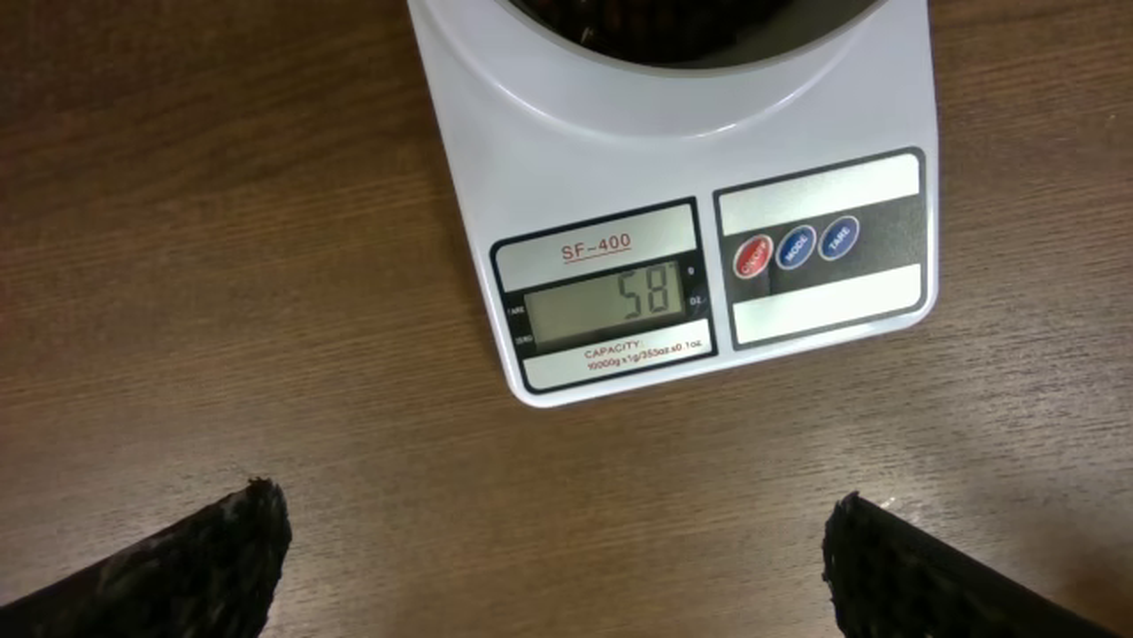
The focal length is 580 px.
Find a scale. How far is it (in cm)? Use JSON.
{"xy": [698, 202], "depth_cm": 18.4}
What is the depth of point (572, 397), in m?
0.204
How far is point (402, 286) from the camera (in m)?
0.211
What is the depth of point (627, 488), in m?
0.227
